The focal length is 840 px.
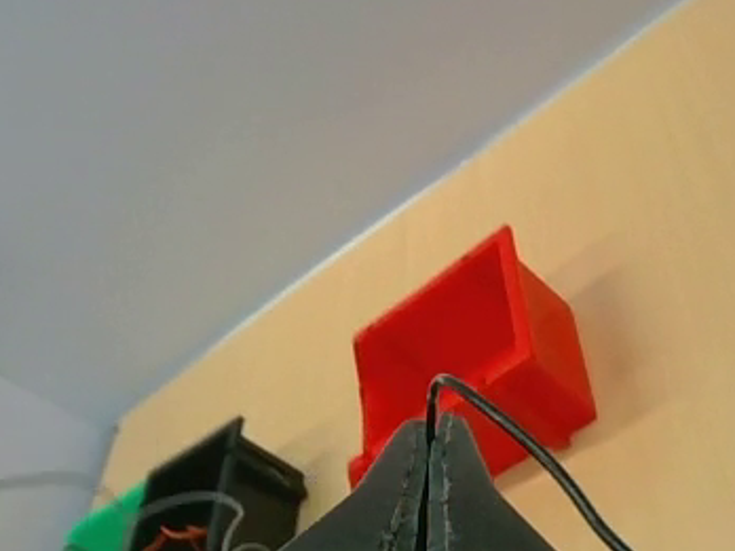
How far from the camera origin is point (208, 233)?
2.945 ft

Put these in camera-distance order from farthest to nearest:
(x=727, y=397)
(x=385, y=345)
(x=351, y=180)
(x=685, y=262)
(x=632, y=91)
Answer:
(x=351, y=180), (x=632, y=91), (x=385, y=345), (x=685, y=262), (x=727, y=397)

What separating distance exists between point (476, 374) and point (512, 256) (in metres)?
0.126

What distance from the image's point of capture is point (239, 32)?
740 mm

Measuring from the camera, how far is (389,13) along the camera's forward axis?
2.337 feet

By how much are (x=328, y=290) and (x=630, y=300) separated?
0.397 meters

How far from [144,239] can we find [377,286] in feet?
0.907

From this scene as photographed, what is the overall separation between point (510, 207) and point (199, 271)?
390 mm

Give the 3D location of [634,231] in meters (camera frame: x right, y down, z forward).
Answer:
(0.181, -0.030, 0.552)

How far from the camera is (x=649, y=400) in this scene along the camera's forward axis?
455 mm

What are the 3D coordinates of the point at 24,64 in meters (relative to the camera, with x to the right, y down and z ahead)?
(-0.299, -0.184, 0.783)

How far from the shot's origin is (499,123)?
770mm

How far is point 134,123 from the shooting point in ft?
2.672

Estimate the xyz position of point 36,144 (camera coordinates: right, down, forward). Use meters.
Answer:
(-0.311, -0.123, 0.841)

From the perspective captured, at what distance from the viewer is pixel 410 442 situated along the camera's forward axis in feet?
0.420

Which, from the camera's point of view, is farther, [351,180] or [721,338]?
[351,180]

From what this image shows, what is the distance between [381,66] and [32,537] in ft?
2.150

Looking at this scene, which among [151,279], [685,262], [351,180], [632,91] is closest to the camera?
[685,262]

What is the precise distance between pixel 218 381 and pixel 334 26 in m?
0.406

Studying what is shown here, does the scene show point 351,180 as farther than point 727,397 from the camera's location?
Yes

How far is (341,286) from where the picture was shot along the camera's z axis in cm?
84.2

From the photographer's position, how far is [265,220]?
87.9 cm
